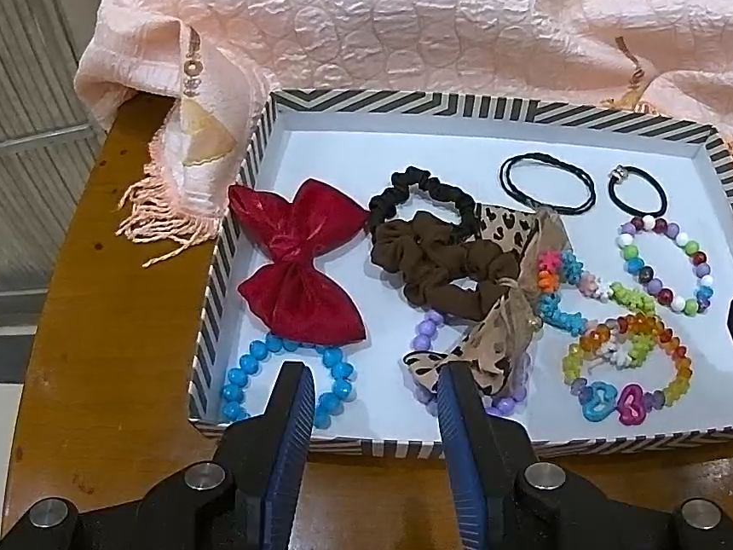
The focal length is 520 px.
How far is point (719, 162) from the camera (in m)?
0.32
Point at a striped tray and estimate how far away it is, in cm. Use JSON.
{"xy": [342, 137], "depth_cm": 36.2}
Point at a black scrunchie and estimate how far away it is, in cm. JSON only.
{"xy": [384, 206], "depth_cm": 31.0}
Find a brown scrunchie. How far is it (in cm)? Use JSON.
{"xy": [418, 249], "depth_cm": 27.0}
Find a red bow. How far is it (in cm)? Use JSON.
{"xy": [303, 307], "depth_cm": 26.1}
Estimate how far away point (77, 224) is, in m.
0.33
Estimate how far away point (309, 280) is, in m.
0.27
